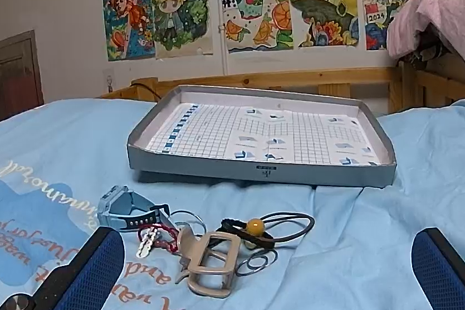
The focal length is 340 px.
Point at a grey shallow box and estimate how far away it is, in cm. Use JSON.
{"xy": [143, 159], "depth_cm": 41.9}
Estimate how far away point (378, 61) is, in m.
1.270
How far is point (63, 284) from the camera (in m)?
0.069
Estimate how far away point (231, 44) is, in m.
1.329
